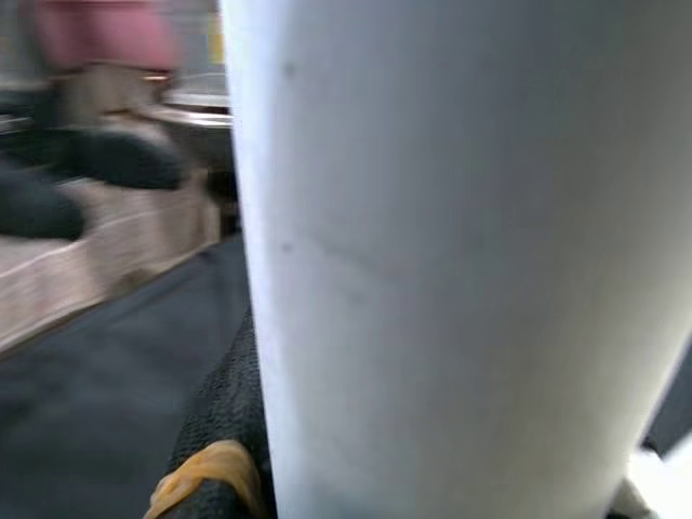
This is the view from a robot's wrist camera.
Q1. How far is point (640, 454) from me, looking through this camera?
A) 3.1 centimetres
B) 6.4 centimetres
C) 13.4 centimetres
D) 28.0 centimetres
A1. B)

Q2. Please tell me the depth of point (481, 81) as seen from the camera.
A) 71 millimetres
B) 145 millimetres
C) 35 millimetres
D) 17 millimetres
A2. C)

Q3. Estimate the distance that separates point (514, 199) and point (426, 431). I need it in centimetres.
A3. 2.9 centimetres.

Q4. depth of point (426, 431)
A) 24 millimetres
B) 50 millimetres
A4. B)

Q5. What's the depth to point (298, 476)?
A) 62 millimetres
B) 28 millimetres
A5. A)

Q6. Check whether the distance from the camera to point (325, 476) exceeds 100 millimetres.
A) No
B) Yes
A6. A)

